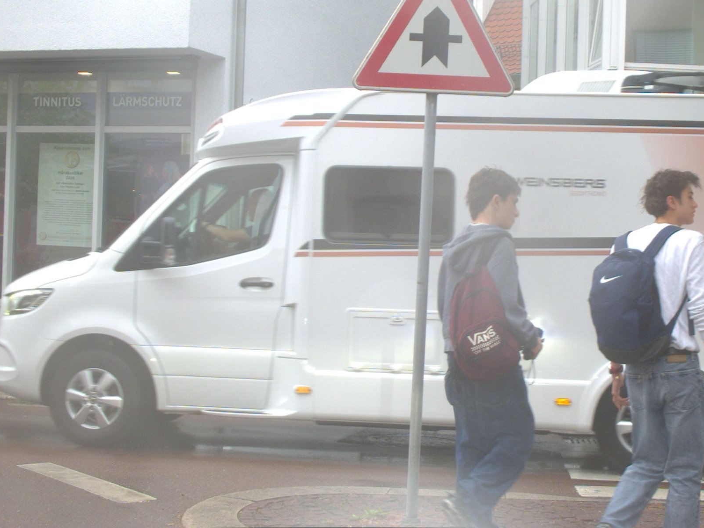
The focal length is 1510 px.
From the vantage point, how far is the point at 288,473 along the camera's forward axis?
10355mm

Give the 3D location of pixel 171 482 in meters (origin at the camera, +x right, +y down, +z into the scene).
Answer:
(-1.11, 1.34, 9.30)

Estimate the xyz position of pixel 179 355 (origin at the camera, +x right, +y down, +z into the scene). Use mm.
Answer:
(-1224, 643, 10689)

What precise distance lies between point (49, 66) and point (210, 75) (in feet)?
6.03

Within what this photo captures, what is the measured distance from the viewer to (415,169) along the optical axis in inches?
412

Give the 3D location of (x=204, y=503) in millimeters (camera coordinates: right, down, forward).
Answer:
(-848, 1365, 8660)

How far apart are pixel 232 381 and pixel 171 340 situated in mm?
524

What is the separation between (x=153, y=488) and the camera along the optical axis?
30.0 feet

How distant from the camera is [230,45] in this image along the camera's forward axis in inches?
641

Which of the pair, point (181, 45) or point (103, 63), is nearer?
point (181, 45)

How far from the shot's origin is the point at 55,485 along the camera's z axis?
354 inches

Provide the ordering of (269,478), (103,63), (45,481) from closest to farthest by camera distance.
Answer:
(45,481) → (269,478) → (103,63)

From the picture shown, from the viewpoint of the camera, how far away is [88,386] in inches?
432

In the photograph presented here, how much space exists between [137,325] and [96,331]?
0.31m

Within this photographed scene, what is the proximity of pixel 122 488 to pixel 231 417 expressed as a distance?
181 centimetres

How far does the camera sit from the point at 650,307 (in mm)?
6166

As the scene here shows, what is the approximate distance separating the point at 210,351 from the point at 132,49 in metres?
5.95

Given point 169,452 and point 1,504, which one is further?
point 169,452

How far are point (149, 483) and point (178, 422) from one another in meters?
0.48

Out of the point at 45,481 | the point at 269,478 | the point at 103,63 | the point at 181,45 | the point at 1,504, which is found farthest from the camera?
the point at 103,63

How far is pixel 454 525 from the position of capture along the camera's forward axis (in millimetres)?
6806

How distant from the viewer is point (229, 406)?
10762 mm

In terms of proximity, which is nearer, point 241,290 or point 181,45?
point 241,290
